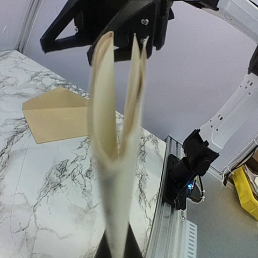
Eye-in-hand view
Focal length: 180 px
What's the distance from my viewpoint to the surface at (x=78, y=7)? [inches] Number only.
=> 5.7
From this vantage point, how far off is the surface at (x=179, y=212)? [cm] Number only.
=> 39.6
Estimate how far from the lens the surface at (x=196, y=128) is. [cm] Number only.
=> 63.7
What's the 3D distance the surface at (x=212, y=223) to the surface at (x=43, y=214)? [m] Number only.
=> 0.423
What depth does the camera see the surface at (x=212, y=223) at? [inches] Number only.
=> 16.4
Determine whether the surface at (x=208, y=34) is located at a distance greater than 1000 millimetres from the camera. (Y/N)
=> N
